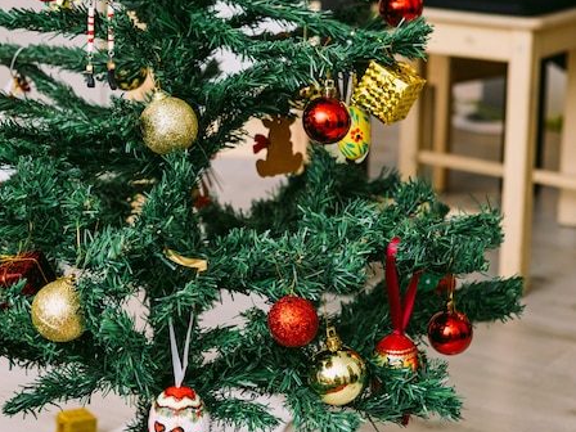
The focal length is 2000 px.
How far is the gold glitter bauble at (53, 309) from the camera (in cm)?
211.8
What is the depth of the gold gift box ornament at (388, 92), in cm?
222.8
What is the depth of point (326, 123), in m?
2.174
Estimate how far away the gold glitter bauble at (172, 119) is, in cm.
214.6
